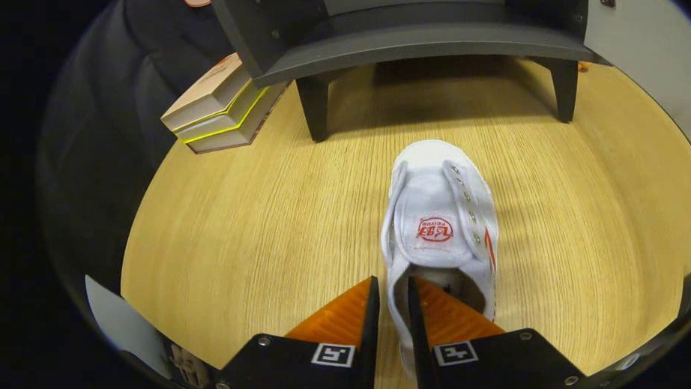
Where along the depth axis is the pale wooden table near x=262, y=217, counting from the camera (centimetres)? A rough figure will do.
25 cm.
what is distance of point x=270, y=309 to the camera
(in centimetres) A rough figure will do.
19 cm.
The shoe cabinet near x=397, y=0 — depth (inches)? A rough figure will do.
11 in.
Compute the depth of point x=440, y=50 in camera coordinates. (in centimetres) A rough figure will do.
15 cm.
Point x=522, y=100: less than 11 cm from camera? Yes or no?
No.
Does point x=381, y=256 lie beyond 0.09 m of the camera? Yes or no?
Yes.
